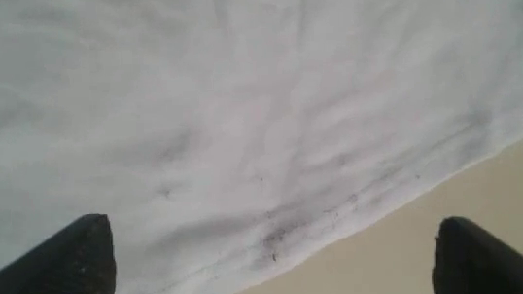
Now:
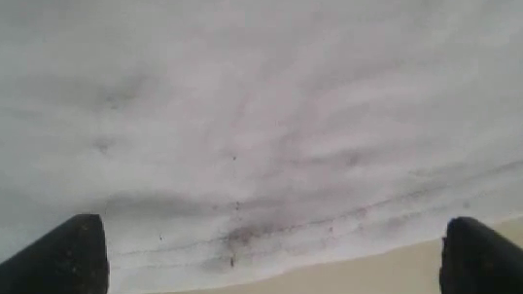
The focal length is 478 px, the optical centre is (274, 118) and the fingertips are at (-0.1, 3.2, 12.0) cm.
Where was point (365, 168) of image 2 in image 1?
[350, 165]
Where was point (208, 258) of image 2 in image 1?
[255, 259]
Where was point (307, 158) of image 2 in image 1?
[311, 167]
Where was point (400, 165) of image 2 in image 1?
[373, 158]
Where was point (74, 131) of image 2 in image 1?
[143, 185]
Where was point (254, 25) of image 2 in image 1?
[260, 80]
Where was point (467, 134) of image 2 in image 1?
[409, 128]
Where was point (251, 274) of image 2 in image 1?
[288, 262]
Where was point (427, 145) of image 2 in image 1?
[386, 140]
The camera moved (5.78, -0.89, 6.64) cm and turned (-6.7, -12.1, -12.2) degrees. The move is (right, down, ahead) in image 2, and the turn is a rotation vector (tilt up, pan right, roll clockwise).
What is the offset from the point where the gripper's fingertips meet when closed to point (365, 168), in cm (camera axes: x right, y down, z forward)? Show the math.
Same point in image 1: (350, 165)
Lens distortion: small
With the camera's turn undone = (350, 165) rotated by (6.7, 12.1, 12.2) degrees = (451, 137)
Shift in x = 451 - 365 = 86 px
Pixels from centre = 451 - 274 = 177 px
Depth = (focal length · move right - pixels from centre · move ahead) / shift = (478 · 5.78 - 177 · 6.64) / 86 = (2762.84 - 1175.28) / 86 = 1587.56 / 86 = 18.5 cm
Right of the camera = (x - centre x) · depth / focal length = (365 - 274) · 18.5 / 478 = 3.5 cm
Down from the camera = (y - centre y) · depth / focal length = (168 - 118) · 18.5 / 478 = 1.9 cm
Offset = (right, down, depth) - fingertips = (3.5, 1.9, 18.5) - (-0.1, 3.2, 12.0) = (3.6, -1.3, 6.5) cm
If I closed now, would that point be between the fingertips? no
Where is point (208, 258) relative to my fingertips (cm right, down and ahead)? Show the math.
Same point in image 1: (255, 259)
Lens distortion: small
With the camera's turn undone = (255, 259) rotated by (6.7, 12.1, 12.2) degrees = (332, 205)
Shift in x = 332 - 208 = 124 px
Pixels from centre = 332 - 274 = 58 px
Depth = (focal length · move right - pixels from centre · move ahead) / shift = (478 · 5.78 - 58 · 6.64) / 124 = (2762.84 - 385.12) / 124 = 2377.72 / 124 = 19.2 cm
Right of the camera = (x - centre x) · depth / focal length = (208 - 274) · 19.2 / 478 = -2.7 cm
Down from the camera = (y - centre y) · depth / focal length = (258 - 118) · 19.2 / 478 = 5.6 cm
Offset = (right, down, depth) - fingertips = (-2.7, 5.6, 19.2) - (-0.1, 3.2, 12.0) = (-2.6, 2.4, 7.2) cm
If I closed now, would that point be between the fingertips? no
